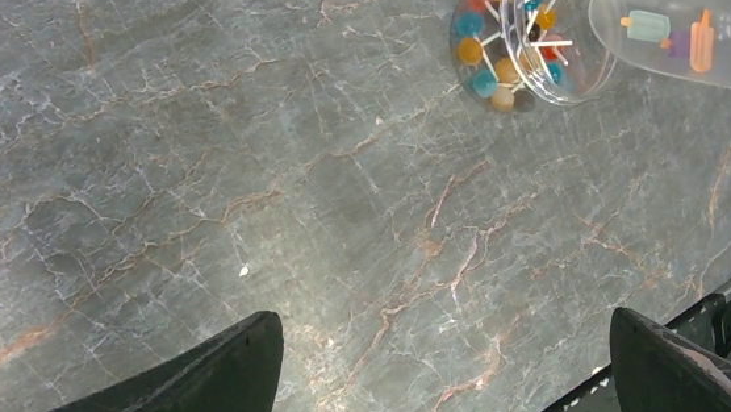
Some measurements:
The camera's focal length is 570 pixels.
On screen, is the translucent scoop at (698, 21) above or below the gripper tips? In the camera image, the translucent scoop at (698, 21) is above the gripper tips.
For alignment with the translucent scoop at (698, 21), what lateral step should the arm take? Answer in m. Looks like 0.136 m to the right.
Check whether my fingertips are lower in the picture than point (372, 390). No.
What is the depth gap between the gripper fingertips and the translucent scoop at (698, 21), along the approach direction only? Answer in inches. 8.1 in along the approach axis.
